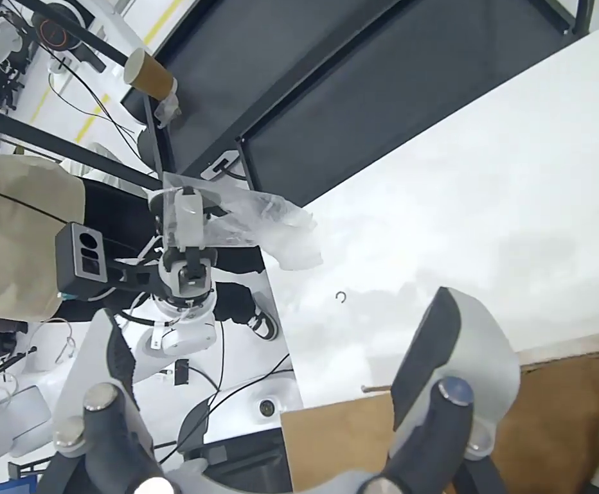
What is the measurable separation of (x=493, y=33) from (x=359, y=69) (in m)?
0.310

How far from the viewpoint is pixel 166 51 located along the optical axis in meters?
0.743

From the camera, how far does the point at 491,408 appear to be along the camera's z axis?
7.5cm

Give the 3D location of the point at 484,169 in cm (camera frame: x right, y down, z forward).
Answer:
(24.0, -9.7, 43.1)

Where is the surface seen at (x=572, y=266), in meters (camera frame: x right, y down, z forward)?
(0.308, 0.023, 0.357)

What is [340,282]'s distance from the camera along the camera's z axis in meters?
0.502

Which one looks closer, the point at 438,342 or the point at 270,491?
the point at 438,342

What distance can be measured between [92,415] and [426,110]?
2.733ft

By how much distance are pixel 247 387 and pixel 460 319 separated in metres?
0.935

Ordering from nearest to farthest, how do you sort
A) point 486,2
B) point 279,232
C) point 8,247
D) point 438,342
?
point 438,342
point 279,232
point 8,247
point 486,2

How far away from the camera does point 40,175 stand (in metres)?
0.608

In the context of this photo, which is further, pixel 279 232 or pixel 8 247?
pixel 8 247

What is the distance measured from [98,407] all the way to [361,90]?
0.920m

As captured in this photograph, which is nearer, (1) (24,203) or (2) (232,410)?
(1) (24,203)

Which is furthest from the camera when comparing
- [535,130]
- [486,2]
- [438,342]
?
[486,2]

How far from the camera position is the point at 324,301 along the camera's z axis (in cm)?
50.8

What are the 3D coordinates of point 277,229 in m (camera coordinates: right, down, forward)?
(-0.024, -0.010, 0.287)

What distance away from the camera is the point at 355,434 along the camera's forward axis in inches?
10.27

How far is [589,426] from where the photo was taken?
0.309 m

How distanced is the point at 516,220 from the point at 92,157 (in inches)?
25.10

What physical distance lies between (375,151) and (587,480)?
2.252 feet

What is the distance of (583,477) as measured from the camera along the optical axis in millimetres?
299

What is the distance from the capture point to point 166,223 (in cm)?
25.1
